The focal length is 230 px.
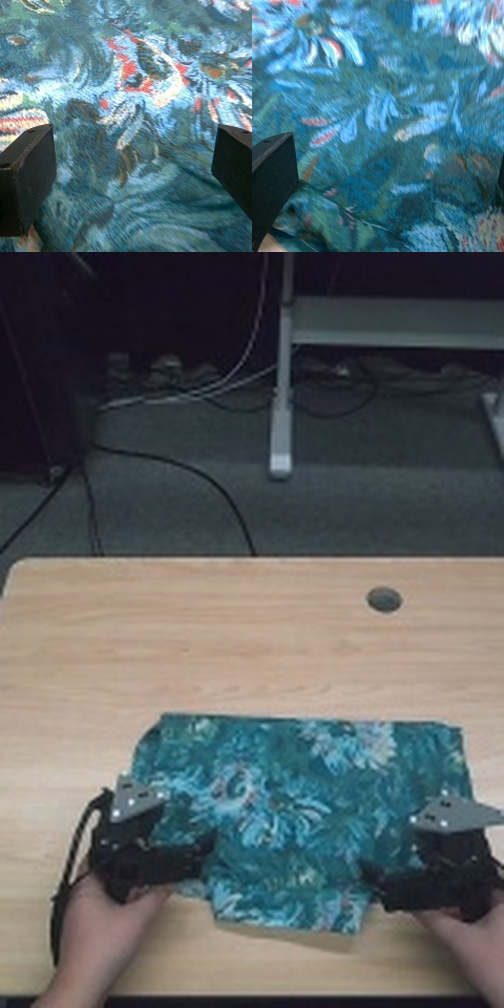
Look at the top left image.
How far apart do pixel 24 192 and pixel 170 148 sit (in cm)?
7.8

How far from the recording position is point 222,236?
0.091 metres

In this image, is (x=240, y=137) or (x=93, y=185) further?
(x=93, y=185)

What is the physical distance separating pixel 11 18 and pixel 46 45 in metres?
0.028

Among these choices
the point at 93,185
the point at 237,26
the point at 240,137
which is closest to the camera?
the point at 240,137

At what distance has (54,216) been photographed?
8.7 cm

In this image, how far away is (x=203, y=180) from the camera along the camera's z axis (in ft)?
0.346

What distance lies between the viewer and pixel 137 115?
127mm

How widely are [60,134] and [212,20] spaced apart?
0.166 metres

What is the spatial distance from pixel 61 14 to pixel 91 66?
46 millimetres

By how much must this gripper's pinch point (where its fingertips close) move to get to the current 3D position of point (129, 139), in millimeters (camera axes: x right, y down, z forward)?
(-1, -1, 5)

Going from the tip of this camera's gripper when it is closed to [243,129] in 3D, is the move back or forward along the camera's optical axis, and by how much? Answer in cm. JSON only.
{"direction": "back", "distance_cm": 2.2}

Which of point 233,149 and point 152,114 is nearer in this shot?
point 233,149

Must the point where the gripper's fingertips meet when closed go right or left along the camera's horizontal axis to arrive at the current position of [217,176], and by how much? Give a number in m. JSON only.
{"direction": "right", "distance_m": 0.035}

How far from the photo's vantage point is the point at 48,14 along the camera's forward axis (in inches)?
5.68

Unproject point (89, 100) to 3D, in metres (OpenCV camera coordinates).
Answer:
(-0.020, -0.014, 0.126)

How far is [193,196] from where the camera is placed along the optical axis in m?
0.112

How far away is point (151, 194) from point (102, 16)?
4.92 inches

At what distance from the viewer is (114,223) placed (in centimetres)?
10.1

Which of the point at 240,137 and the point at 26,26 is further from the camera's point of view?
the point at 26,26

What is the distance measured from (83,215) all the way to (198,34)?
15.8cm

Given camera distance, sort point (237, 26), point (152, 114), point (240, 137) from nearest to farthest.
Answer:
point (240, 137), point (152, 114), point (237, 26)

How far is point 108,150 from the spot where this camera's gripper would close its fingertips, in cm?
1.2

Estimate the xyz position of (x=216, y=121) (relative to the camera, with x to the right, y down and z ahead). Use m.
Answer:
(0.053, -0.003, 0.138)

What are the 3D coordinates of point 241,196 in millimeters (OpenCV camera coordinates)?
(40, 25, 82)

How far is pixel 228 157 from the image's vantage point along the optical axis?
89 mm

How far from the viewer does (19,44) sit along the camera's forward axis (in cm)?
12.6
